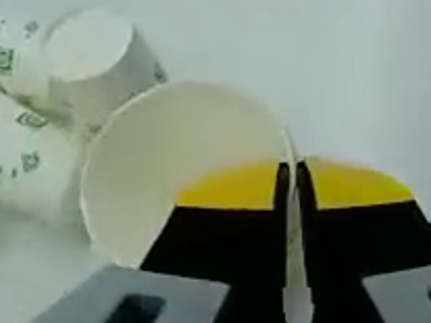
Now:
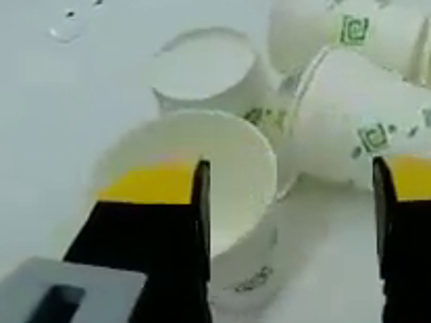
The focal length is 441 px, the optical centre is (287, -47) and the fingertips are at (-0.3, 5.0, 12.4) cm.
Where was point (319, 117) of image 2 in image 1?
out of view
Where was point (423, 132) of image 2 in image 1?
[21, 175]
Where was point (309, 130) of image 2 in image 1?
out of view
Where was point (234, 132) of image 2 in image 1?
out of view
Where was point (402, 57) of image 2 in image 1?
[43, 83]
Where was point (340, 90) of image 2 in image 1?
out of view
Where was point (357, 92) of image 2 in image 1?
out of view
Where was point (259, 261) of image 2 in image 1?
out of view
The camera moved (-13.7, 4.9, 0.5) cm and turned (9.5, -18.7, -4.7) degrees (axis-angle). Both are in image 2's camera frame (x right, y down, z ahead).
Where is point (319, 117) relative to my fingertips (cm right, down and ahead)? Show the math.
Match in image 1: out of view, so can't triangulate
Depth ≈ 18.6 cm
Right of the camera ≈ 1.4 cm
Down from the camera ≈ 7.3 cm
Offset = (right, down, depth) − fingertips = (1.4, 7.3, 18.6) − (-0.3, 5.0, 12.4) = (1.7, 2.3, 6.2) cm
If I closed now, would that point be between the fingertips? no
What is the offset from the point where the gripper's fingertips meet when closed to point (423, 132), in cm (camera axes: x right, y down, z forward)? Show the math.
Match in image 1: (21, 175)
Lens distortion: too large to triangulate
Depth ≈ 17.4 cm
Right of the camera ≈ 5.9 cm
Down from the camera ≈ 7.8 cm
Offset = (right, down, depth) − fingertips = (5.9, 7.8, 17.4) − (-0.3, 5.0, 12.4) = (6.2, 2.8, 5.0) cm
If I closed now, would that point be between the fingertips? no
